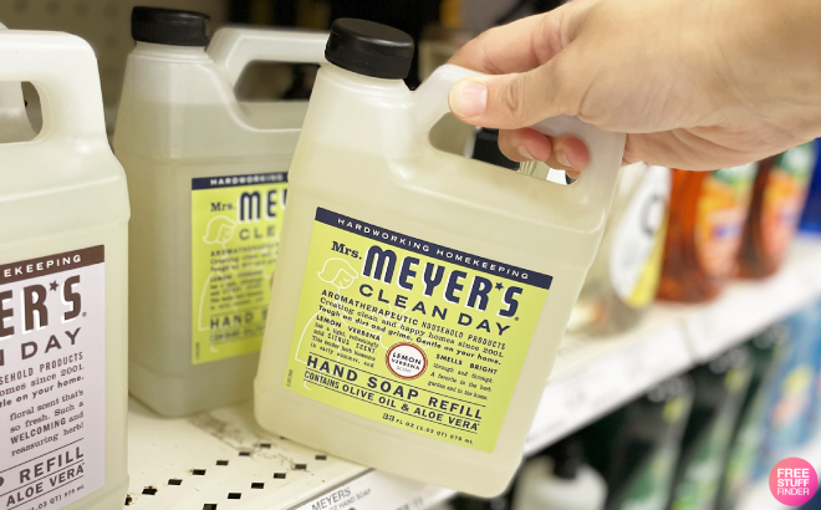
est. distance the blurred bottle at (203, 202) to the black bottle cap at (370, 49) (centimeters): 12.8
the orange bottle at (775, 210) observed depth (centimeters): 92.3
closer one (the blurred bottle at (203, 202), the spot at (668, 44)): spot at (668, 44)
the bottle handle at (555, 126) → the orange bottle at (775, 210) length (centimeters): 50.6
the bottle handle at (555, 126) depth (centimeters): 49.0
point-to-point distance the spot at (265, 142)–the product label at (412, 331) (centimeters): 12.7
the plastic jug at (419, 276) distance from lens (centimeters): 48.4
sensor-to-black bottle cap at (370, 49) distance (centimeters): 45.3
